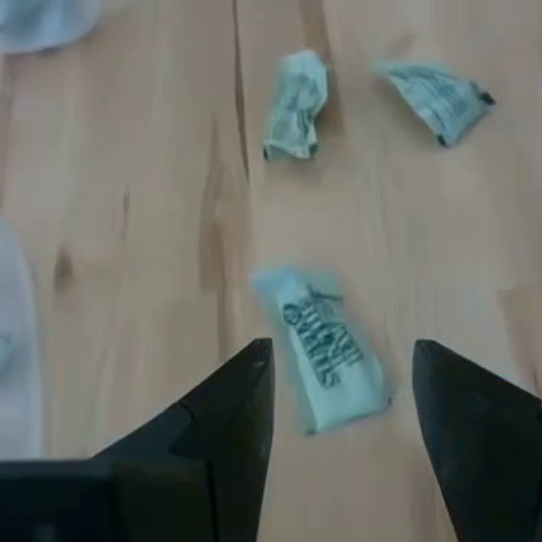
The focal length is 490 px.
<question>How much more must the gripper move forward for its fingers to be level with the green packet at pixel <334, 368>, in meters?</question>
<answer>0.053</answer>
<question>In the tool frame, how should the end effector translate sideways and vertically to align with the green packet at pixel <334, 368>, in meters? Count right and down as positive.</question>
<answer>[0.002, 0.033]</answer>
